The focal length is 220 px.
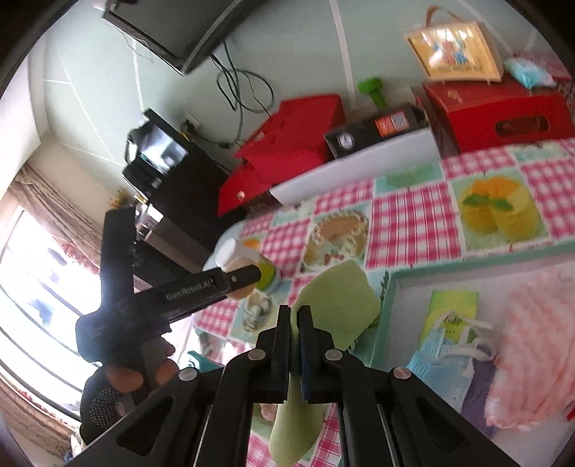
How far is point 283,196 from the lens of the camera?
54.9cm

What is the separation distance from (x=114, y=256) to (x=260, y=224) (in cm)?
42.3

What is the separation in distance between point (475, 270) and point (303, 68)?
2.198 feet

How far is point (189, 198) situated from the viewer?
0.74m

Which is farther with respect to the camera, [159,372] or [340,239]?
[340,239]

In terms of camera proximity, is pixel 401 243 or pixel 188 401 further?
pixel 401 243

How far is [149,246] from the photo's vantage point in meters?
0.73

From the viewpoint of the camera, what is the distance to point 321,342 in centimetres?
9.1

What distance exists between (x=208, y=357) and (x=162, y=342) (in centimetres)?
26.5

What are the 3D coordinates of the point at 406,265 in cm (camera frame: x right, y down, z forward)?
(13.2, 1.4, 22.8)

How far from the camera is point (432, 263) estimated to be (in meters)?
0.21

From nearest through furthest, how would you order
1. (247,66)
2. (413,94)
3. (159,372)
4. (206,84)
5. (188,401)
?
1. (188,401)
2. (159,372)
3. (413,94)
4. (247,66)
5. (206,84)

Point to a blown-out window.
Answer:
(32, 287)

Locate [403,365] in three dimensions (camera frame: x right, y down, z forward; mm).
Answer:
(104, 103, 166)

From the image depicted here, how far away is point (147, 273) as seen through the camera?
0.70 m

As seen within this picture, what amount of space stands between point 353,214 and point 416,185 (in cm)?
11.1

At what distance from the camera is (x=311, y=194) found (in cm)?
50.0

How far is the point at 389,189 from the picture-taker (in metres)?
0.31
